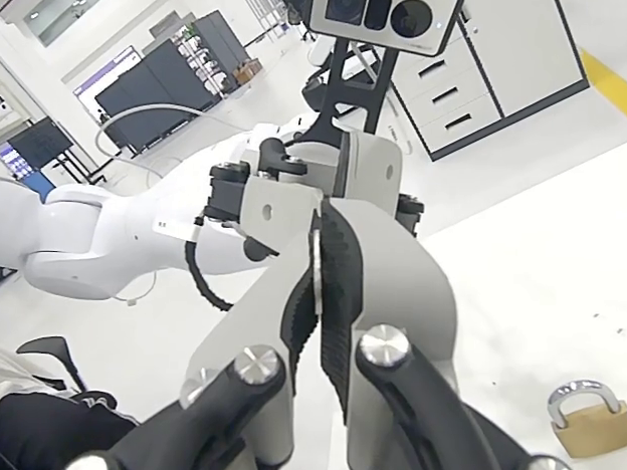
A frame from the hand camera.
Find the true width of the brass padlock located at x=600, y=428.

About 4.4 centimetres across.

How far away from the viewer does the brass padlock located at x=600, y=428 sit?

Roughly 27.9 centimetres from the viewpoint.

